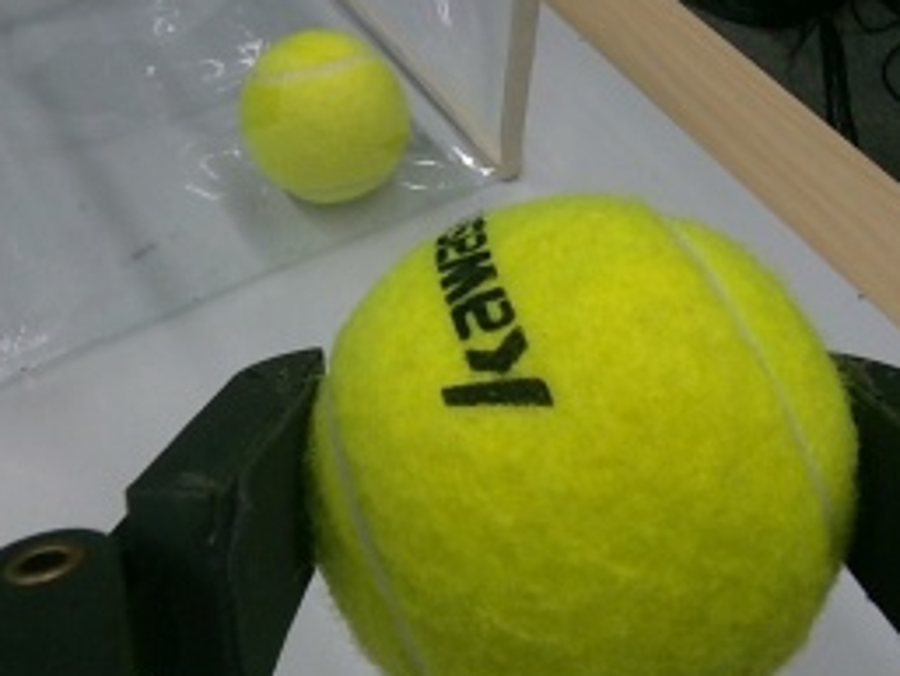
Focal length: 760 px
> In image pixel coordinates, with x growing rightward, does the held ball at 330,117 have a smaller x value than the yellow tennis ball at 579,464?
Yes.
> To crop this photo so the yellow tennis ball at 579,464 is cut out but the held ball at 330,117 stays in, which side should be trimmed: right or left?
Right.
